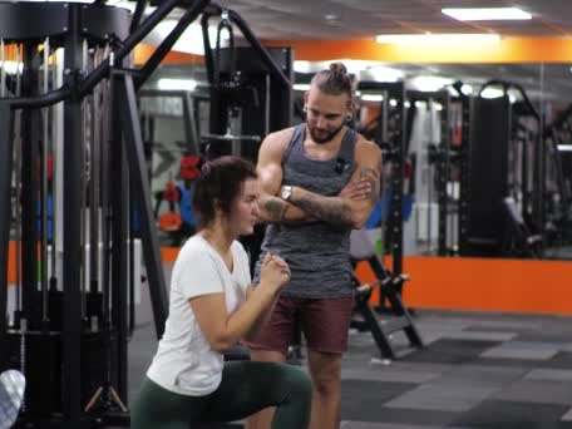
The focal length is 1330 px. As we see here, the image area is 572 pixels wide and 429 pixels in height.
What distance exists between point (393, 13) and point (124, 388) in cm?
406

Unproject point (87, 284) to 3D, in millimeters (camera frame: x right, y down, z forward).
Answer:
(-779, 273, 5181)

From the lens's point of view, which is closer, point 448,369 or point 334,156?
point 334,156

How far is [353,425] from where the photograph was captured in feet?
17.1

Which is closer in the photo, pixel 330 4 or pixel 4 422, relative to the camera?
pixel 4 422

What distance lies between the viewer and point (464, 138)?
9.72 m

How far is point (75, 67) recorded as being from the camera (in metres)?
4.44

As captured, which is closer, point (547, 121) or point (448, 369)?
point (448, 369)

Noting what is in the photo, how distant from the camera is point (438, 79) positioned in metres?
9.91

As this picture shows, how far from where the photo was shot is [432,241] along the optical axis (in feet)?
32.5

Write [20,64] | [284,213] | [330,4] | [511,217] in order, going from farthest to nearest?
[511,217], [330,4], [20,64], [284,213]

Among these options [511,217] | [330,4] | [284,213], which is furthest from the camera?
[511,217]

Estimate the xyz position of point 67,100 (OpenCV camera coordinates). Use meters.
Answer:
(-0.73, -0.38, 4.43)

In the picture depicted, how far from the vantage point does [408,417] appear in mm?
5417

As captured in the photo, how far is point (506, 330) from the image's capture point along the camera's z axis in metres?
8.66

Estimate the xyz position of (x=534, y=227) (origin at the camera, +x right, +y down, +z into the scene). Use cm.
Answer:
(184, 10, 986)

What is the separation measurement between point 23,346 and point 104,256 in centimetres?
44

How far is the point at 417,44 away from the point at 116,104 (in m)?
5.57

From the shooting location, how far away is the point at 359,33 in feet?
31.3

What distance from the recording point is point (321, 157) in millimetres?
3606

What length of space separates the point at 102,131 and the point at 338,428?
1.67 metres

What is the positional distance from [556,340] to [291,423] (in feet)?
17.7

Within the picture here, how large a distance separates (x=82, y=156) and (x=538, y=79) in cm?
581
